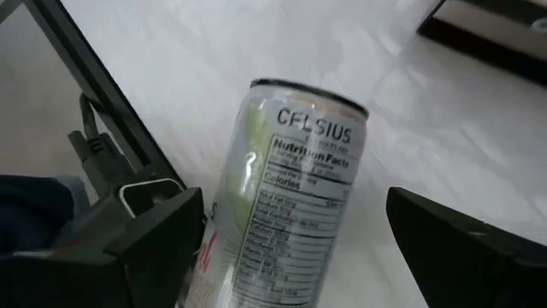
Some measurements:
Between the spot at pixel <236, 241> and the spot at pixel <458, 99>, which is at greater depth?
The spot at pixel <458, 99>
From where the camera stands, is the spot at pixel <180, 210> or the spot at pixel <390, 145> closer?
The spot at pixel <180, 210>
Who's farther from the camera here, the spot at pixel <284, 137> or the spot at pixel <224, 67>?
The spot at pixel <224, 67>
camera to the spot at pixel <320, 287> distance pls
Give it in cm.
About 11.4 centimeters
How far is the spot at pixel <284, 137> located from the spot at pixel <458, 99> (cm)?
About 10.4 centimeters
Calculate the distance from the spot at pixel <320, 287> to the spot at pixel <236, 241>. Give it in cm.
About 4.1 centimeters
